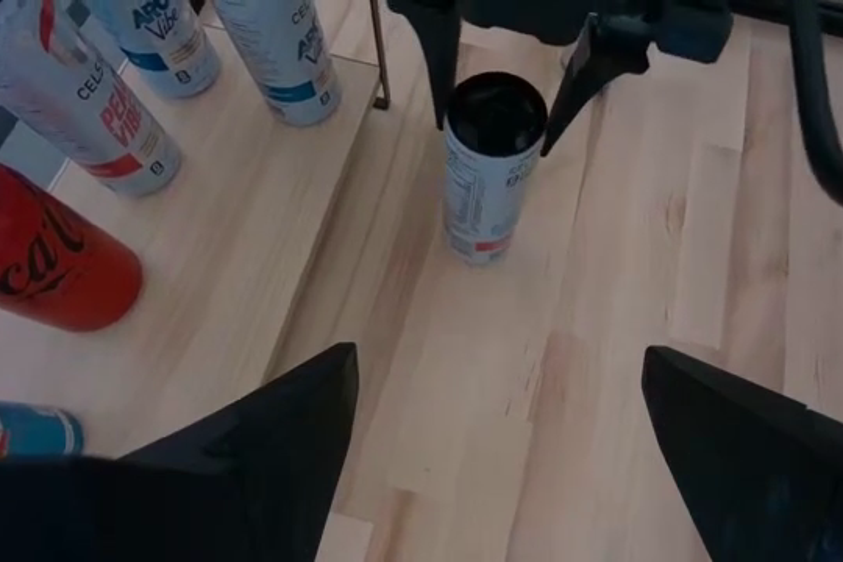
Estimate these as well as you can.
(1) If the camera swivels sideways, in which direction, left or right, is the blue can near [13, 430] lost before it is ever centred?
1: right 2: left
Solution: 1: right
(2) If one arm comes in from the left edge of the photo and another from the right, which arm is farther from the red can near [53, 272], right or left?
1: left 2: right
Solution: 2: right
